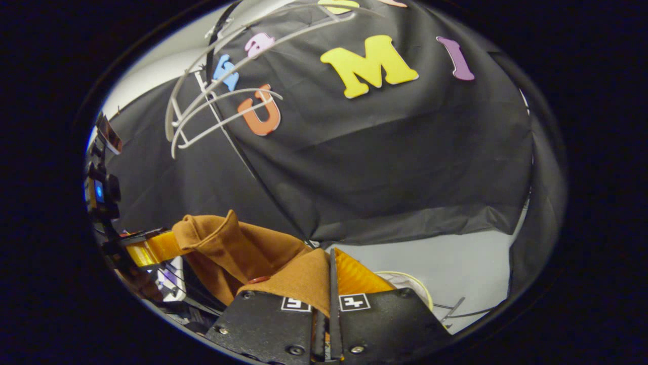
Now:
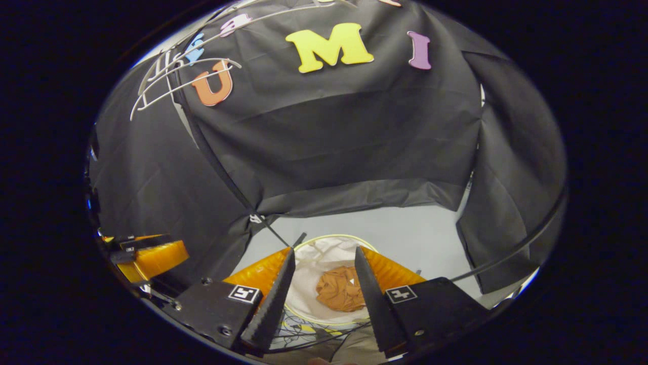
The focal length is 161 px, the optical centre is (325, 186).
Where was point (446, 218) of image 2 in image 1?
[502, 243]
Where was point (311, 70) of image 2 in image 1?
[358, 94]
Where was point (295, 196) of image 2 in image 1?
[352, 224]
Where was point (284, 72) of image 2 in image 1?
[330, 97]
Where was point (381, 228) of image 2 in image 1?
[437, 258]
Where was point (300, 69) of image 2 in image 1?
[347, 94]
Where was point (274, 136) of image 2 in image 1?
[330, 166]
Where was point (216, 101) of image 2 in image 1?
[267, 131]
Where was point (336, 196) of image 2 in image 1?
[395, 225]
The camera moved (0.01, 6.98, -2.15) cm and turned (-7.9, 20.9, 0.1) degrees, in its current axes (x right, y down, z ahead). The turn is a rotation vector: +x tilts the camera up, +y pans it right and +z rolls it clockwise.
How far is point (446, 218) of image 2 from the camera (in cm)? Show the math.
Same point in image 1: (502, 243)
Lens distortion: too large to triangulate
Estimated depth: about 101.0 cm
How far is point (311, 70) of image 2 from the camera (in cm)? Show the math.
Same point in image 1: (358, 94)
Lens distortion: too large to triangulate
Estimated depth: about 53.1 cm
